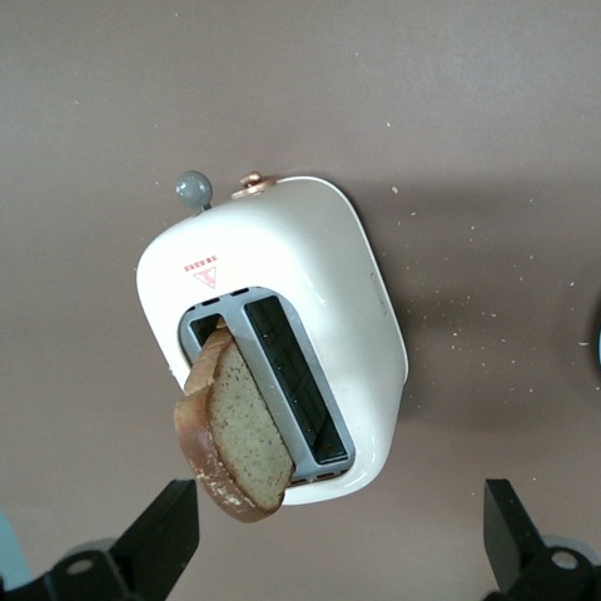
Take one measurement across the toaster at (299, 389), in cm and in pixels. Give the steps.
Real size ≈ 21.9 cm
Edge pixels: (226, 201), (341, 495)
Size in pixels = √((341 - 226)² + (495 - 201)²) = 316 px
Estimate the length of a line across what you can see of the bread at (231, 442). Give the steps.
Real size ≈ 10.2 cm
Edge pixels: (194, 364), (266, 515)
Size in pixels = √((266 - 194)² + (515 - 364)²) = 167 px
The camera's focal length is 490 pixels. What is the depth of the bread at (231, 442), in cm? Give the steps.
Depth = focal length × real size / size in pixels = 490 × 10.2 / 167 = 29.9 cm
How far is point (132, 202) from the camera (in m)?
0.470
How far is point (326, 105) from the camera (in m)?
0.415
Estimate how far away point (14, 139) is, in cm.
46.5
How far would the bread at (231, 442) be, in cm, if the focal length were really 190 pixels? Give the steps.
Depth = focal length × real size / size in pixels = 190 × 10.2 / 167 = 11.6 cm
